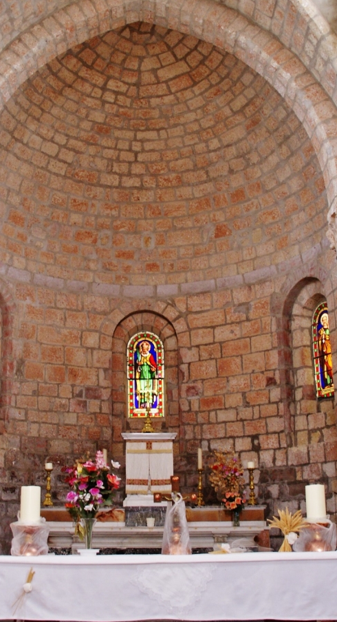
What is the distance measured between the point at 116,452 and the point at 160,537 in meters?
3.61

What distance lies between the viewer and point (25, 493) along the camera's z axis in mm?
4375

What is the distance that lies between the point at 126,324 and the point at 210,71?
14.3 feet

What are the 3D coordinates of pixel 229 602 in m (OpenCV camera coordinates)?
(0.31, 1.49, 3.84)

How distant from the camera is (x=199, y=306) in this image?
488 inches

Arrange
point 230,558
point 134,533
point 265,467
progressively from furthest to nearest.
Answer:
1. point 265,467
2. point 134,533
3. point 230,558

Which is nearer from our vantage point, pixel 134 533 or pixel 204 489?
pixel 134 533

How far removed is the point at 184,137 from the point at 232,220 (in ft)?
5.35

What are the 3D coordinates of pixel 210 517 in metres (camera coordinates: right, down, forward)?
(0.54, 2.65, 9.65)

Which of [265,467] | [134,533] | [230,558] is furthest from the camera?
[265,467]

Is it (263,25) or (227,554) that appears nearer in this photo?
(227,554)

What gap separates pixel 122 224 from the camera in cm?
1272

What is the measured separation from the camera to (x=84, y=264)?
12.4 m

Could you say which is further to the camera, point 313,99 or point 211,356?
point 211,356

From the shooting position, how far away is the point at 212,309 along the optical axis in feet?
40.2

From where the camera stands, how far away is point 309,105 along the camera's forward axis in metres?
9.44

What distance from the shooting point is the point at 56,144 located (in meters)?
11.9

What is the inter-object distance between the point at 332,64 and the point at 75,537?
6.29 meters

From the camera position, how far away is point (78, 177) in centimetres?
1234

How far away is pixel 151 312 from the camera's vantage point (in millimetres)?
12590

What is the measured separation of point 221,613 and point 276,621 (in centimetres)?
62

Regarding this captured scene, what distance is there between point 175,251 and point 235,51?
12.0ft

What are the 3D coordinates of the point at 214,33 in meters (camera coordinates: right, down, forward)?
(0.63, -3.84, 10.20)
